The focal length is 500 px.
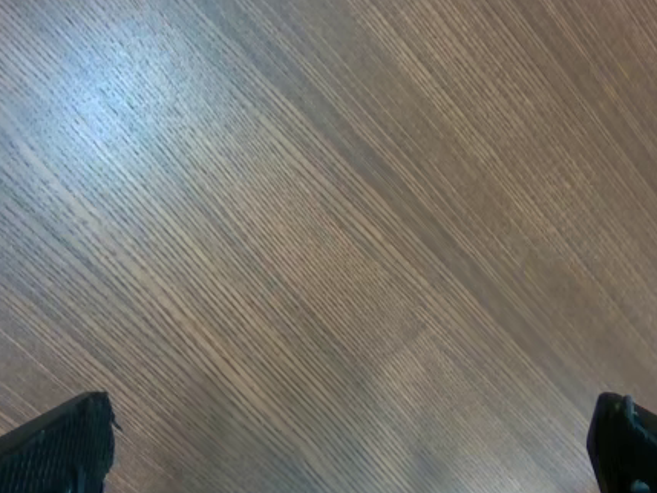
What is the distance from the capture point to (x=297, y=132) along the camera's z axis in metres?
0.263

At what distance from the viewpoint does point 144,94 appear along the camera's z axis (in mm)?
246

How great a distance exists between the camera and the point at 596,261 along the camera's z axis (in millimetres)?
306

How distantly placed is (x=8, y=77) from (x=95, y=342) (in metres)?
0.128

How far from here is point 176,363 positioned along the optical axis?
9.82 inches

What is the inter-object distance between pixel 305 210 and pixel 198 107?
0.243 ft

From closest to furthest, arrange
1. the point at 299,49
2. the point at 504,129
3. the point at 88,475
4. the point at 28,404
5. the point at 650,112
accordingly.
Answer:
the point at 88,475 < the point at 28,404 < the point at 299,49 < the point at 504,129 < the point at 650,112

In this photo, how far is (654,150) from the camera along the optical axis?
1.040ft

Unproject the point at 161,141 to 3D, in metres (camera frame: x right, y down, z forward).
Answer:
(-0.082, -0.051, 0.247)

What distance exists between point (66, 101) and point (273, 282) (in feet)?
0.427

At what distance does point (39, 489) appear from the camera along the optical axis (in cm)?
7.7

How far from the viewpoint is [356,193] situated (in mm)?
270

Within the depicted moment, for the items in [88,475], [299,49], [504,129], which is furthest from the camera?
[504,129]

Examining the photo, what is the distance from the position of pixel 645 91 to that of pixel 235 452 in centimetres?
33.6

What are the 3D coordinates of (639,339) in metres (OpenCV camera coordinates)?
(0.204, 0.061, 0.314)

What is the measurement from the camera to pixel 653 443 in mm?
74

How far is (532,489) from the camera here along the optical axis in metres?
0.296

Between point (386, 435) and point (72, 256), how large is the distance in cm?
18.6

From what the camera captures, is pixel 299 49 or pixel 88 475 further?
pixel 299 49

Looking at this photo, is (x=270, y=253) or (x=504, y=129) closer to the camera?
(x=270, y=253)

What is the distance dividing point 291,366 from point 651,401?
9.54 inches

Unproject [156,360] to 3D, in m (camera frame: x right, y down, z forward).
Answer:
(-0.083, 0.056, 0.247)
